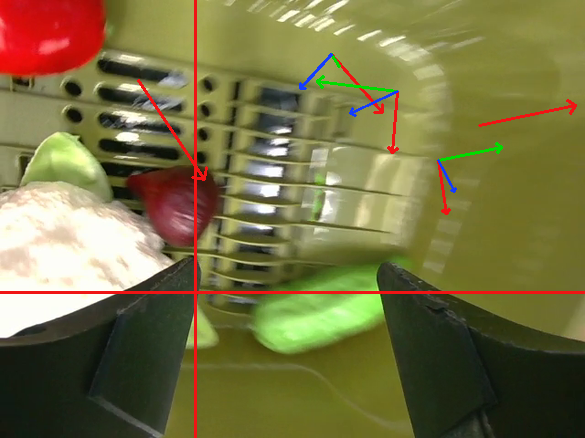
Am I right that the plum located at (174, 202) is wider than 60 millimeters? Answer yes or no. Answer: no
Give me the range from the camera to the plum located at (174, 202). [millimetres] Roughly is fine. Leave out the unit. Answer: 209
